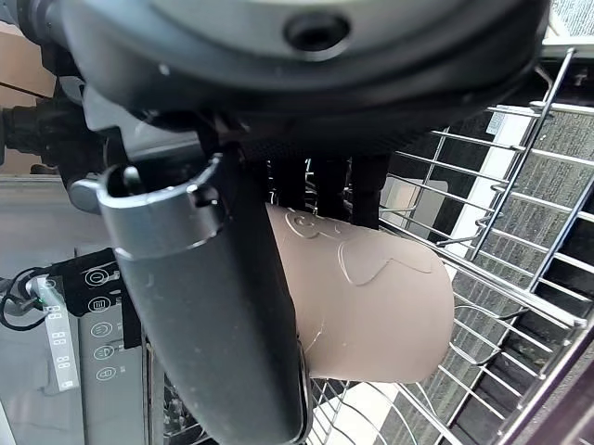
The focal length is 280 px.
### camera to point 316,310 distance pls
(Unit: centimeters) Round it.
10 cm

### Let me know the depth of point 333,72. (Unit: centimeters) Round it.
5 cm

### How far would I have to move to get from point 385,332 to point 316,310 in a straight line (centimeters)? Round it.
3 cm

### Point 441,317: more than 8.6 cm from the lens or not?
yes

